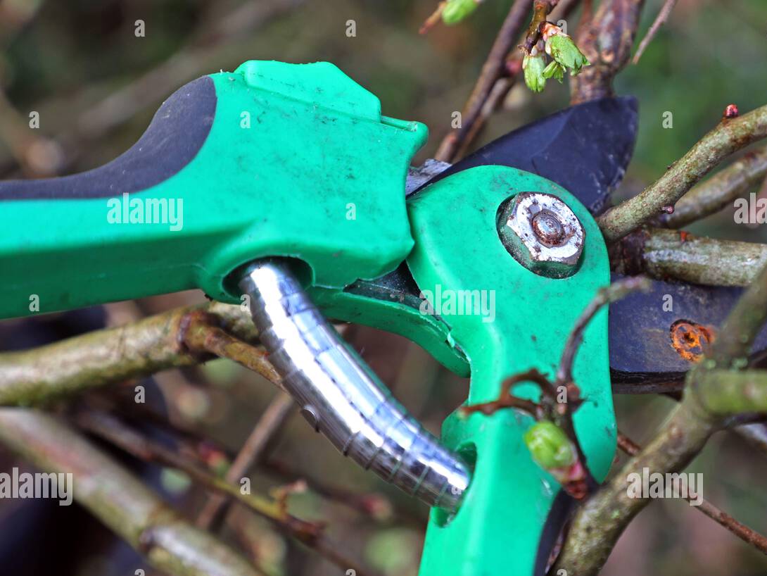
Find the distance between the green plastic handle located at (502, 353) and the camera. Report lengths in inches.
about 6.6 in
I want to know how far the thin twig located at (231, 489) is from the camera. Report lengths in inches.
about 9.1 in
Estimate how far from the lens the metal pivot bolt is. Report lengths in inches.
about 6.9 in
Camera-to-chrome metal spring located at (346, 391) range (inches)?
about 6.3 in
Report the depth value at the curved black blade located at (569, 149). Report lengths in inches.
about 7.6 in
depth of the point at (406, 291)
Report lengths in inches.
about 6.9 in
Distance from camera to the point at (433, 214): does it exceed 5 in? (yes/no)
yes
Could you estimate how far the point at (736, 384) is from the camera (inches)?
about 5.6 in
